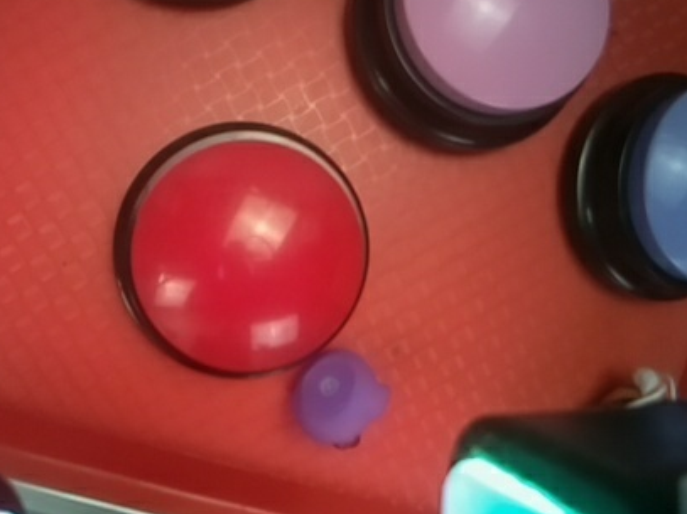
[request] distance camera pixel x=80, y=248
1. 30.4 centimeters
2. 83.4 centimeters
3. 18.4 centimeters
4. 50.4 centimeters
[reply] 3. 18.4 centimeters
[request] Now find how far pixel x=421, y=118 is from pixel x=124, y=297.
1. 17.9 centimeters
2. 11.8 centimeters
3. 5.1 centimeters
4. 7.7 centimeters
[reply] 2. 11.8 centimeters
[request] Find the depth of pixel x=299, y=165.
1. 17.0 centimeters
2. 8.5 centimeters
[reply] 1. 17.0 centimeters
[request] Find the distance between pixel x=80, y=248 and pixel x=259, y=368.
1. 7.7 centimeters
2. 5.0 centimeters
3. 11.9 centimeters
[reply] 1. 7.7 centimeters
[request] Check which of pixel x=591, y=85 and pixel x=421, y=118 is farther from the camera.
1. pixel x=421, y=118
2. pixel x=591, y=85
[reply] 2. pixel x=591, y=85
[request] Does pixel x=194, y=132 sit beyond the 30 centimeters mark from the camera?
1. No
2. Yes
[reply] 1. No
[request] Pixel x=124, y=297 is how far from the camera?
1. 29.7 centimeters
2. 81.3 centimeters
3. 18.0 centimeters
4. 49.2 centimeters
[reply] 3. 18.0 centimeters
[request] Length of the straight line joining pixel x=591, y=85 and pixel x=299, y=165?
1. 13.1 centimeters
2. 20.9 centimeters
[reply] 1. 13.1 centimeters
